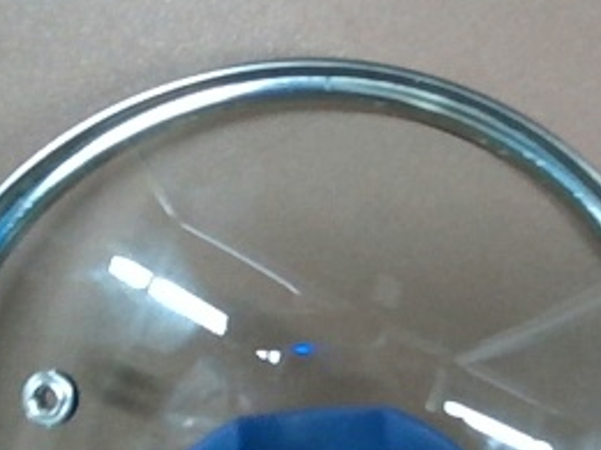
Question: Estimate depth: the spot at (428, 238). A rough figure will do.
Answer: about 19 cm

Question: Measure the spot at (389, 333) to the spot at (595, 139), straight line. A rough figure will do.
Answer: about 6 cm

Question: What distance separates the spot at (35, 54) from the camera? A rough figure will do.
Answer: about 19 cm

Question: Q: distance between the spot at (35, 405) and the spot at (428, 238)? A rough figure will do.
Answer: about 9 cm

Question: how far is the spot at (521, 252) from the spot at (35, 54) in real life
A rough figure will do.
Answer: about 11 cm

Question: How far off is the spot at (35, 405) from whoever took this picture? A rough figure will do.
Answer: about 20 cm

Question: Check whether the distance from the camera to the spot at (521, 252) exceeds 9 cm. True or false?
Answer: true

Question: Estimate how far from the lens the spot at (595, 139) is. A rough figure will do.
Answer: about 19 cm

